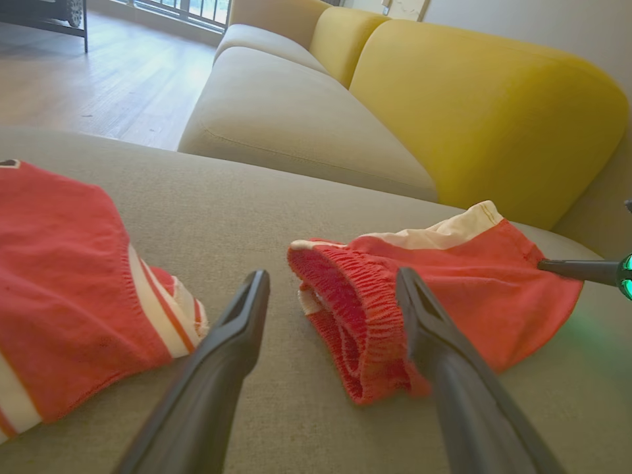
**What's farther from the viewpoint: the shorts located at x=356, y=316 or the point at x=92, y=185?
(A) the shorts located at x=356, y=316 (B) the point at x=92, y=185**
B

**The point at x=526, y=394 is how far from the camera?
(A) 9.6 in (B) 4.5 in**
A

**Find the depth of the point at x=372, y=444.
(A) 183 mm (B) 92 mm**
A

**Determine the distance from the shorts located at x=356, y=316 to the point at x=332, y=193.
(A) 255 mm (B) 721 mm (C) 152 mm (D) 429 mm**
A

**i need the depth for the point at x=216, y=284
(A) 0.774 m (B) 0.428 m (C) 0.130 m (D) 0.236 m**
D

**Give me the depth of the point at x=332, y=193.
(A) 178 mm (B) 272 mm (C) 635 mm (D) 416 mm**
D

